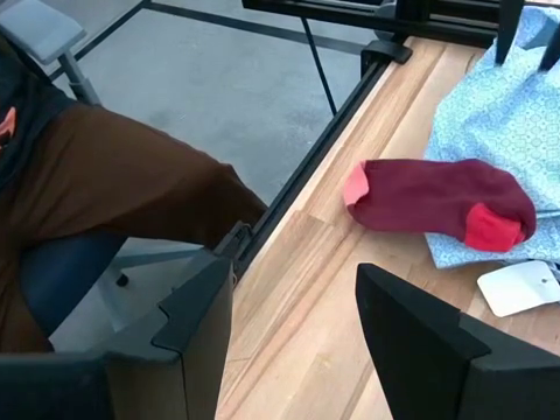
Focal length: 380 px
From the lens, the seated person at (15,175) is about 0.610 m away.
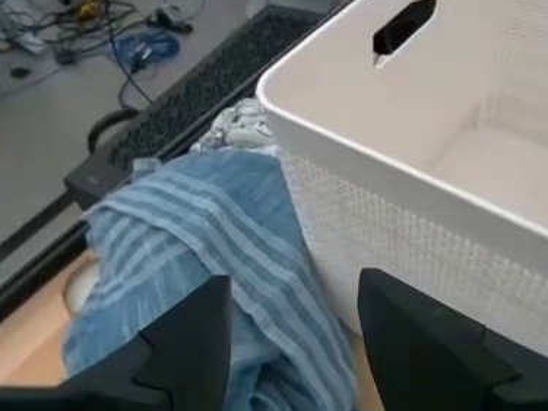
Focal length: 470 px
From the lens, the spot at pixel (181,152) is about 0.518 m away.
